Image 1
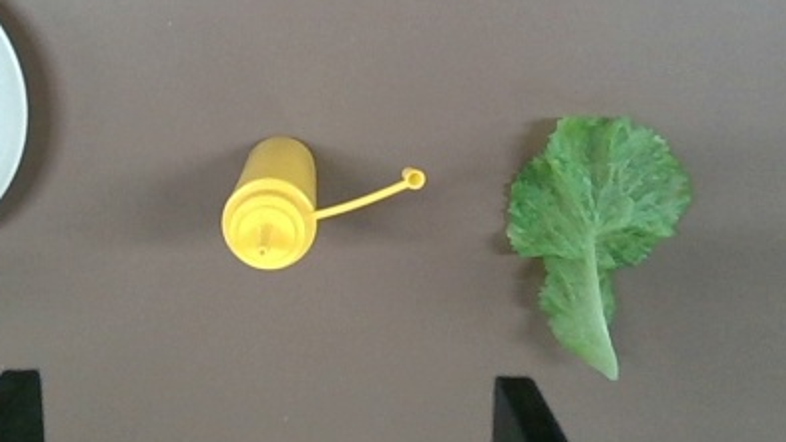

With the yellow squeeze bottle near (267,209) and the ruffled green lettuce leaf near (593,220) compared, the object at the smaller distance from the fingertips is the yellow squeeze bottle.
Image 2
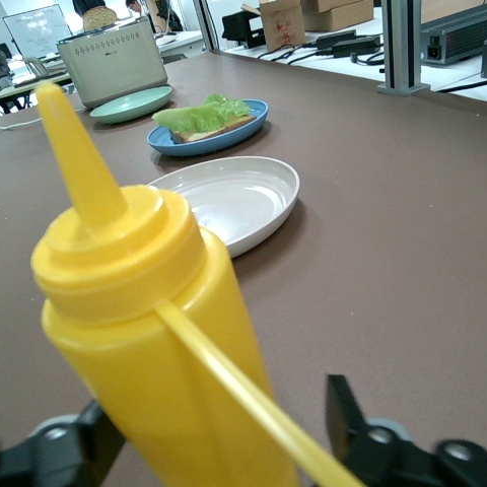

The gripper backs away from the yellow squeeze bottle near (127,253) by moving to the right.
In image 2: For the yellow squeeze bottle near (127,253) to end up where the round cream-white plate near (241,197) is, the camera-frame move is 0.3 inches to the right, 2.1 inches up and 13.3 inches forward.
